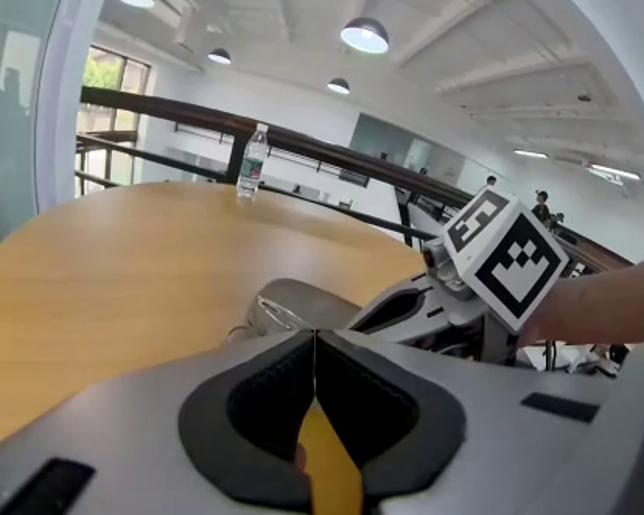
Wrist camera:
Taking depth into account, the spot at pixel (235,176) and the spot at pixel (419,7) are fourteen feet apart.
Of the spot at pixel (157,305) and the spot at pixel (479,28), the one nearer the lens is the spot at pixel (157,305).
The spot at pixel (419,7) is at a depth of eight feet.
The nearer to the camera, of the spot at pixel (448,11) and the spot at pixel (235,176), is the spot at pixel (235,176).
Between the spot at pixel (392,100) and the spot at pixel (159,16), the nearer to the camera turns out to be the spot at pixel (159,16).
